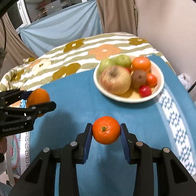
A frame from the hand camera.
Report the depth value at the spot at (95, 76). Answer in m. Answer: Close to 0.250 m.
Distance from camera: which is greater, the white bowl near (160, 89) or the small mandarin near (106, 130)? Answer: The white bowl is deeper.
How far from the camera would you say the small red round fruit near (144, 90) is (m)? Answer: Around 0.197 m.
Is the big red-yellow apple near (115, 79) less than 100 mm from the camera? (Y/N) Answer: N
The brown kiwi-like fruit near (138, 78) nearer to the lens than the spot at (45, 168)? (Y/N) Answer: N
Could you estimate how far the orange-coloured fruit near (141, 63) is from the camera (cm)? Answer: The camera is 22.9 cm from the orange-coloured fruit near (141, 63).
